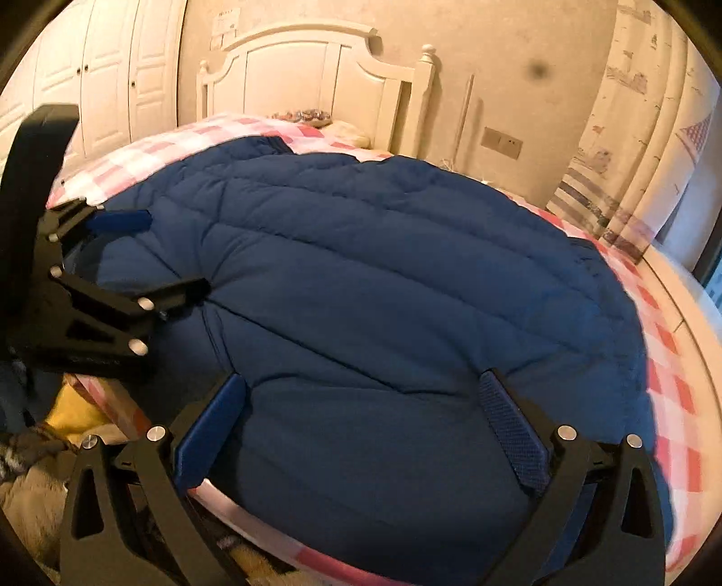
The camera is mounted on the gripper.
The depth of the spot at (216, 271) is 14 cm.
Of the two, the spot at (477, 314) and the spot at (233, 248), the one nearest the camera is the spot at (477, 314).
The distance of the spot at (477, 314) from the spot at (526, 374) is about 4 cm.
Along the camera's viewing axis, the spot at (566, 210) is 71 cm out.
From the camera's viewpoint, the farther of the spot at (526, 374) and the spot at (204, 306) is the spot at (204, 306).
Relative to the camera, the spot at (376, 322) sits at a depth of 12 cm.
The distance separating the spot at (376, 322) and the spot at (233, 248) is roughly 9 cm.
